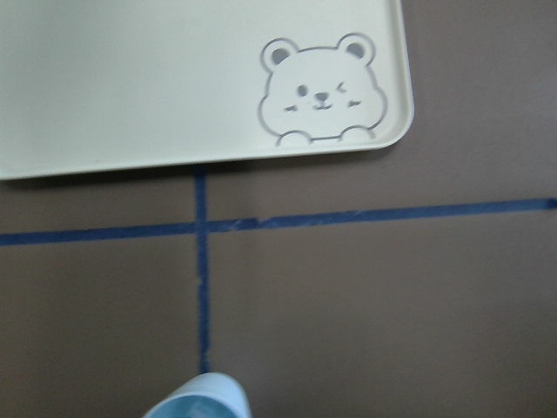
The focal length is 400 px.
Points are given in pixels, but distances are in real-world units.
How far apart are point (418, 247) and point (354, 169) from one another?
3.40 inches

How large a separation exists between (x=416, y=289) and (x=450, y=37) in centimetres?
23.2

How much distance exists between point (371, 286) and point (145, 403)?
0.207m

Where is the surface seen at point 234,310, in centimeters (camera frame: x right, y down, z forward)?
(-3.7, 8.5, 33.4)

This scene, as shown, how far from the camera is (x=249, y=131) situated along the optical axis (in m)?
0.352

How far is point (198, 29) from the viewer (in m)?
0.363

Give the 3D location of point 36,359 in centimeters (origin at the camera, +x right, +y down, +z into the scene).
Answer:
(-19.7, 12.3, 32.5)

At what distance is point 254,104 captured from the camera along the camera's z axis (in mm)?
355

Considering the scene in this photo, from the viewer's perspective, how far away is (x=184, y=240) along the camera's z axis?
0.340 m

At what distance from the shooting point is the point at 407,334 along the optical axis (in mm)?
336

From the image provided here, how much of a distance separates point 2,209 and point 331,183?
0.919 feet

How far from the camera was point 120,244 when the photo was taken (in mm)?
338

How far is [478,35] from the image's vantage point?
1.214 feet

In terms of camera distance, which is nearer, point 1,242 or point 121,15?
point 1,242

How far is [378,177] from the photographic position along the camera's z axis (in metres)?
0.351

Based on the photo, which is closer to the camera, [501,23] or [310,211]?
[310,211]

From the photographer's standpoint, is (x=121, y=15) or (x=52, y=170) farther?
(x=121, y=15)

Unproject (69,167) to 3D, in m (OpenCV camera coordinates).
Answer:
(-0.179, -0.034, 0.343)

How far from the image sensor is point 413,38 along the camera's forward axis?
1.207 ft

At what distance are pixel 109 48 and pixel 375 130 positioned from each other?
24.8 centimetres

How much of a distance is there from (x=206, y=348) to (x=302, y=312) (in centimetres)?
8.4
